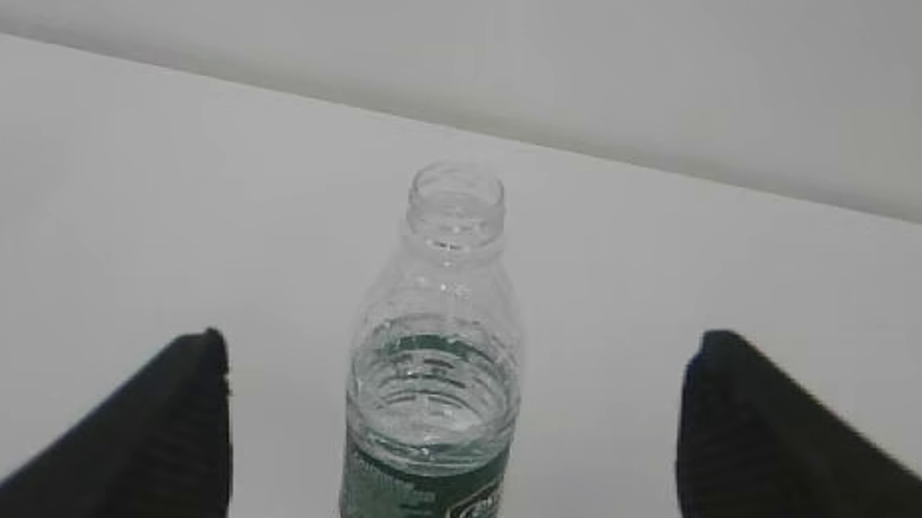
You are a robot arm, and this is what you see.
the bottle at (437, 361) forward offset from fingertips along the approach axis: 16.0 centimeters
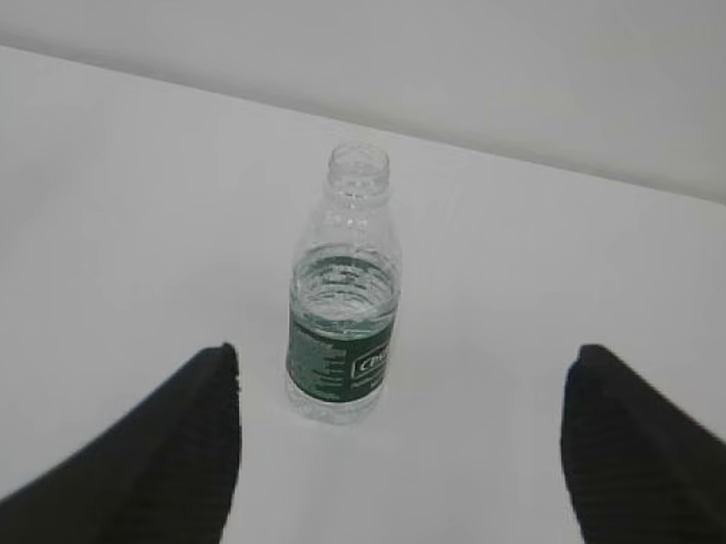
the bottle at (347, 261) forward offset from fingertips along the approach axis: 21.6 centimeters
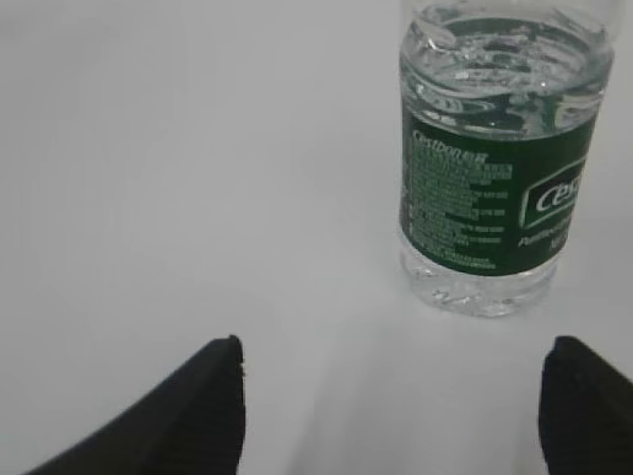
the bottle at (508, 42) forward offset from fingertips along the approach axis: 6.2 centimeters
